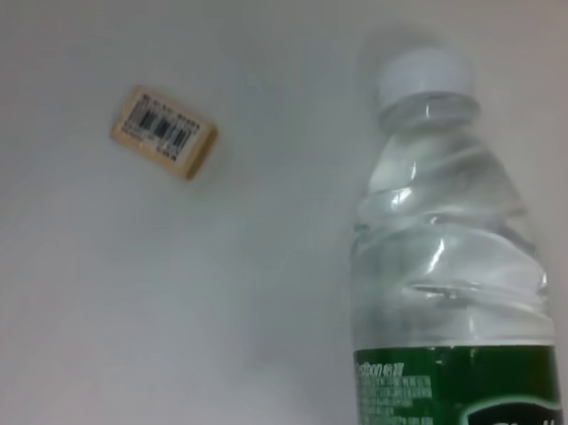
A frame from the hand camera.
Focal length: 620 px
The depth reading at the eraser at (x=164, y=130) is 22.3 cm.
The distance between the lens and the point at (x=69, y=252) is 23.3 cm.
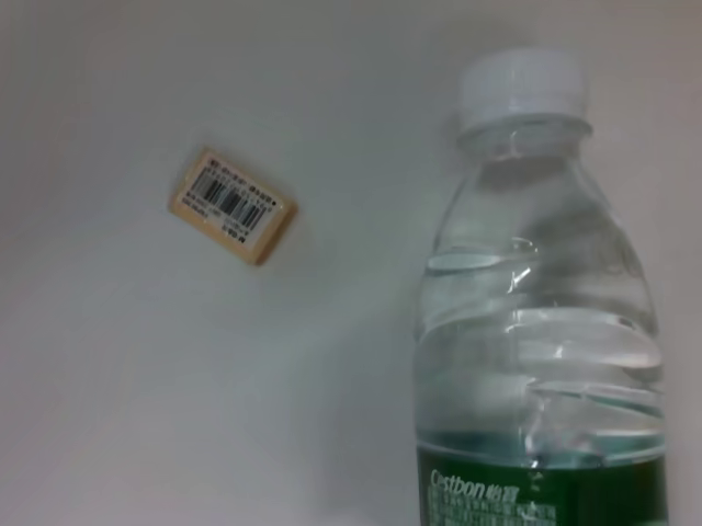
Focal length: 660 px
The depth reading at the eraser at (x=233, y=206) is 19.5 cm.
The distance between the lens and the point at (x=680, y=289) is 19.5 cm.
